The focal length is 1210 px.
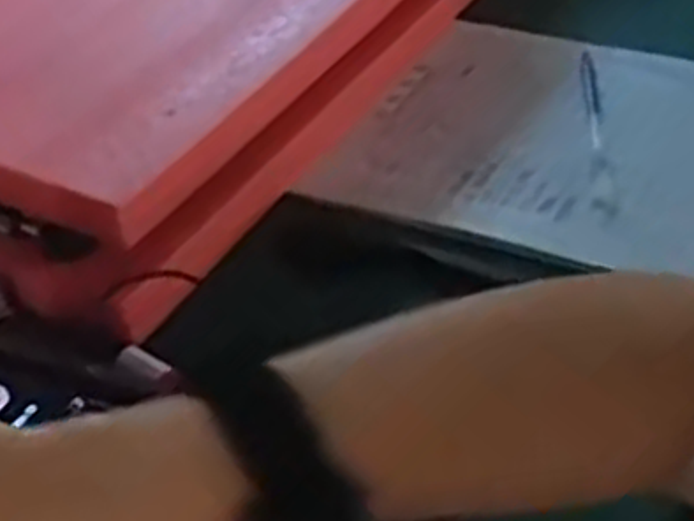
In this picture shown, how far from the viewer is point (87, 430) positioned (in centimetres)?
31.8

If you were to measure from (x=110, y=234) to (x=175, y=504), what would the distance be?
0.894 ft

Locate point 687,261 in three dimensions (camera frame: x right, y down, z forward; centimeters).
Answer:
(18.6, 0.1, 64.5)

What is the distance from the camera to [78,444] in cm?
31.5

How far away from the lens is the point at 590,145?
2.233 feet

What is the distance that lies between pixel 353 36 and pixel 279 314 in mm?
178

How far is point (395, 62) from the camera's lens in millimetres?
752

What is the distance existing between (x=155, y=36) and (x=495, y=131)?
19.8cm

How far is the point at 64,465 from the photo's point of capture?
313mm

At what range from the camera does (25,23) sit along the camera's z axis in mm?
684

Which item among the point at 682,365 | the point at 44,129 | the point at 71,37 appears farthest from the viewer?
the point at 71,37

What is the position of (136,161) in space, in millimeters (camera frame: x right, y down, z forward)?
(-101, -48, 592)

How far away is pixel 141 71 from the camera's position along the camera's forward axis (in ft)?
2.129

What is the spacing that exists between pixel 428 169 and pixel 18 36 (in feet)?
0.773

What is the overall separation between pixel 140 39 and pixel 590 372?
39.1cm

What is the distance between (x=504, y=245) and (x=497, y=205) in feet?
0.099

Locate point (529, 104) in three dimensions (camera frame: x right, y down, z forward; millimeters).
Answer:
(109, -93, 713)

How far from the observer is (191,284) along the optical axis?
1.991 ft

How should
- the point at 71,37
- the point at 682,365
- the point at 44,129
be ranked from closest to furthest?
the point at 682,365 < the point at 44,129 < the point at 71,37

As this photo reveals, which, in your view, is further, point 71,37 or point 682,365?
point 71,37

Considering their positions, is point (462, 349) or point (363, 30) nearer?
point (462, 349)

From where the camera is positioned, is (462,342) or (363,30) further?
(363,30)

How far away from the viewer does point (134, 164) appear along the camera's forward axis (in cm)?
59.0
